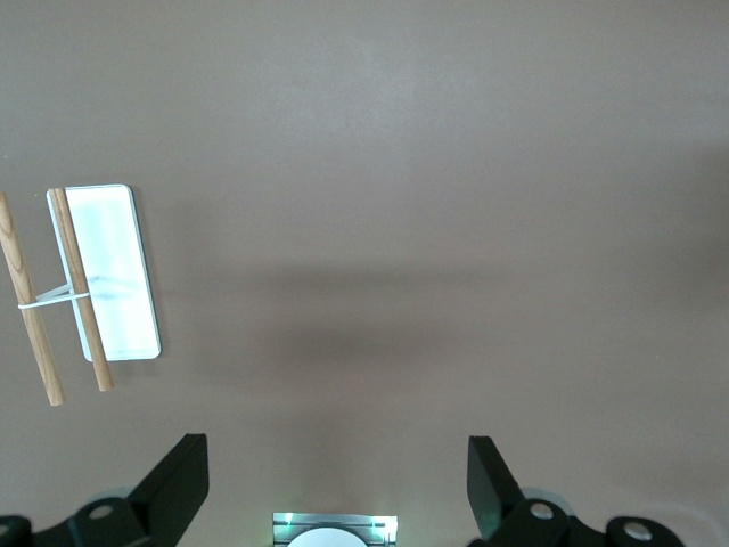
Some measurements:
Guess how far point 529,445 is from the lens.
approximately 65.8 centimetres

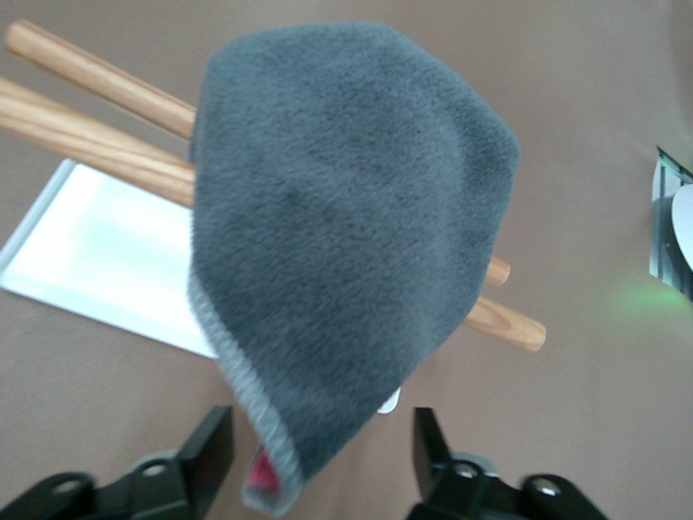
Guess how far point 252,120 is from the lens.
approximately 12.0 centimetres

